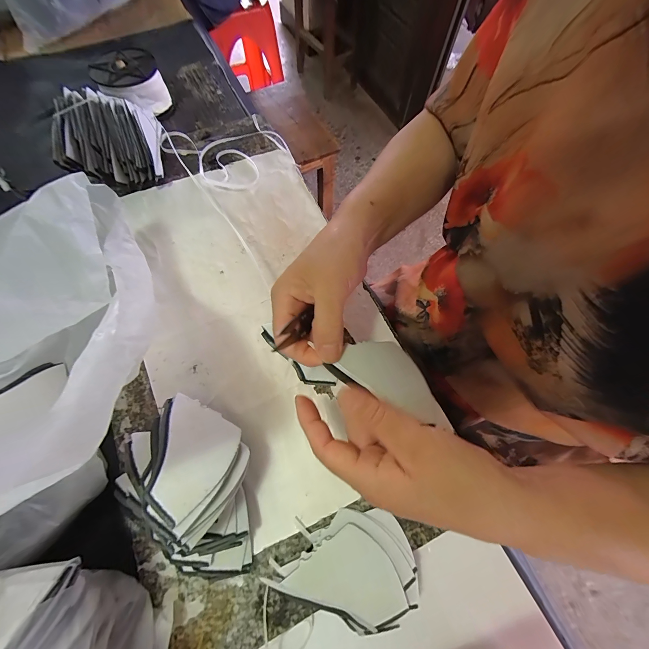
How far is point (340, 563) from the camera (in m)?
0.224
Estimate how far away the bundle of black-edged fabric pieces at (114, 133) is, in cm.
37.5
